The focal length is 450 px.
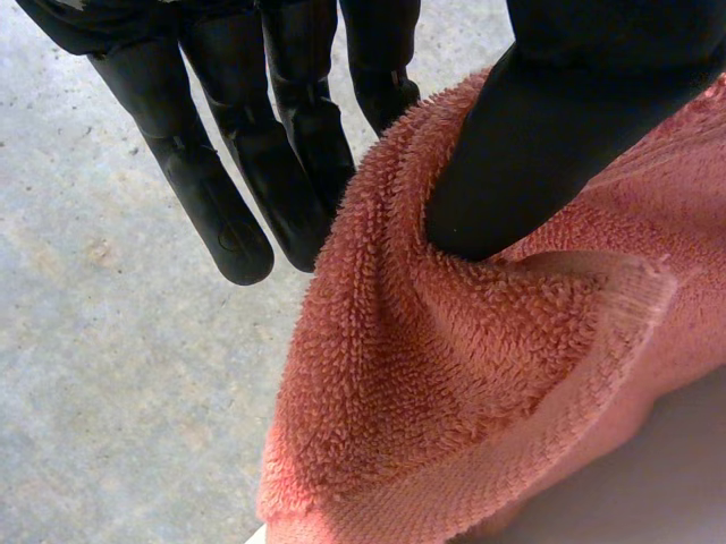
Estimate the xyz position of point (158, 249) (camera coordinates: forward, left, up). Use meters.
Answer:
(0.581, 0.270, 0.034)

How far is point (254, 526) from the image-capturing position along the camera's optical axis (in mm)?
586

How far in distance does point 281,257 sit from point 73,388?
0.996 feet

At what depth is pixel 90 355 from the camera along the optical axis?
551 millimetres

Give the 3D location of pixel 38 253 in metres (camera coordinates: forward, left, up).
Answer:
(0.544, 0.403, 0.028)

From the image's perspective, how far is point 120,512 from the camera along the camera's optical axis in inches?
21.48

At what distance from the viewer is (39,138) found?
0.55 metres

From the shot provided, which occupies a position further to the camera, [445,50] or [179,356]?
[445,50]

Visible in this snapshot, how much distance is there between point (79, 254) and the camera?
55.7 cm

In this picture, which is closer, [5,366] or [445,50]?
[5,366]

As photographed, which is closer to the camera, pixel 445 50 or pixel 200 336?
pixel 200 336

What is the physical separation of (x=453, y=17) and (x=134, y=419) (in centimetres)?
76.5

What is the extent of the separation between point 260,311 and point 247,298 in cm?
2.4

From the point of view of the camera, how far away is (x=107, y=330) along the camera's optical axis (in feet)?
1.83

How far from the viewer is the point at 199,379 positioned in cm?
58.1

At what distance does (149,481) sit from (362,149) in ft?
1.75

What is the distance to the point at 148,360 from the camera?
56.7cm
